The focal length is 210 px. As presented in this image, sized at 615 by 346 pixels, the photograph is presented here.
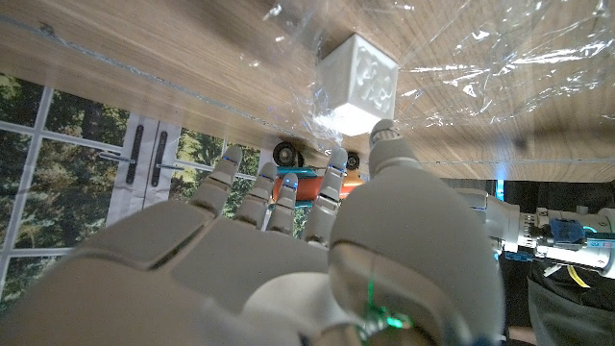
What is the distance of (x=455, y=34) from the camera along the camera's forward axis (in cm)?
15.1

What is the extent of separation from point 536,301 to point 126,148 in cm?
155.1

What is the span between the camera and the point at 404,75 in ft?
0.67

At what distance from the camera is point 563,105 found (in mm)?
214

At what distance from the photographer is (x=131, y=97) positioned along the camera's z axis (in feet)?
1.26

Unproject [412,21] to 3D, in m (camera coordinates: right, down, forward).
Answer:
(0.069, -0.101, 0.146)

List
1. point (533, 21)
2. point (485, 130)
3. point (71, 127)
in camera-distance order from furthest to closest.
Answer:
1. point (71, 127)
2. point (485, 130)
3. point (533, 21)

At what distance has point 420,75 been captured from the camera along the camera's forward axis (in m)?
0.20

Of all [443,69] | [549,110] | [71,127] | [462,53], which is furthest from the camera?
[71,127]

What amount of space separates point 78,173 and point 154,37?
399 mm

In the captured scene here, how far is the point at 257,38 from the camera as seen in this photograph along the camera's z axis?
7.30 inches

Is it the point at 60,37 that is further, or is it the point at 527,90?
the point at 60,37

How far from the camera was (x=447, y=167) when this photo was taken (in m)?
0.54

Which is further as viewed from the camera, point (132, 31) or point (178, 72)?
point (178, 72)

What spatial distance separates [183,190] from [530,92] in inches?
25.50

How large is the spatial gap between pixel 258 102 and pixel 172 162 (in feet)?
1.14

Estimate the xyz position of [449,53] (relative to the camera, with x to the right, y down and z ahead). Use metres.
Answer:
(0.109, -0.093, 0.169)

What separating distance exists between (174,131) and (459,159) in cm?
66.8

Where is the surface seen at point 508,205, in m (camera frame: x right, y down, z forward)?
(0.285, 0.033, 0.309)

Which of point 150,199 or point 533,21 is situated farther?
point 150,199

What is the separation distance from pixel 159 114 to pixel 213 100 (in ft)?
0.71

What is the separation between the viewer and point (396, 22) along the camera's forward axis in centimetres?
14.9

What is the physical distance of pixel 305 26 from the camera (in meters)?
0.17
